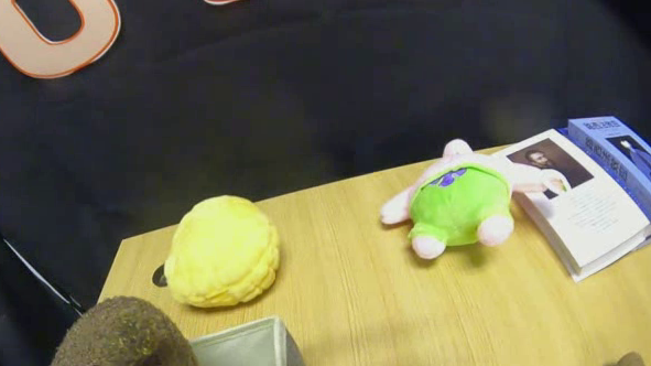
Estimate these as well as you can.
Measured from the camera, the spot at (468, 205) is 39 cm away.
Measured from the camera, the yellow plush ball at (224, 251) is 40 cm away.
Measured from the camera, the spot at (226, 139) is 65 cm away.
Measured from the camera, the spot at (370, 219) is 54 cm away.
